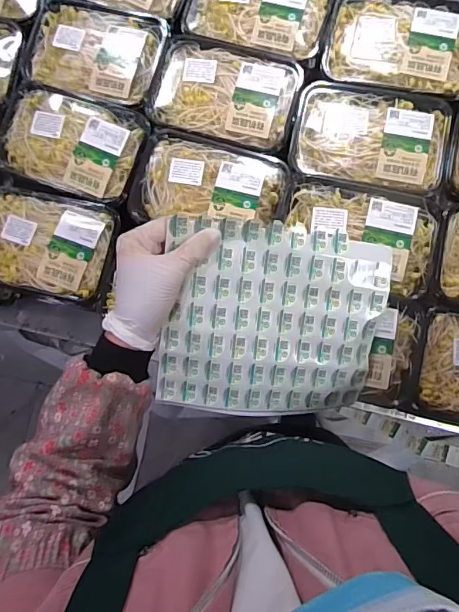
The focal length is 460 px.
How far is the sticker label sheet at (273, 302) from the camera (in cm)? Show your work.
Edge pixels: (170, 314), (381, 314)
Actual size ≈ 20.0 cm
Apparent size = 381 - 170 = 211 px
Distance = focal length · actual size / apparent size = 460 · 20.0 / 211 = 43.6 cm
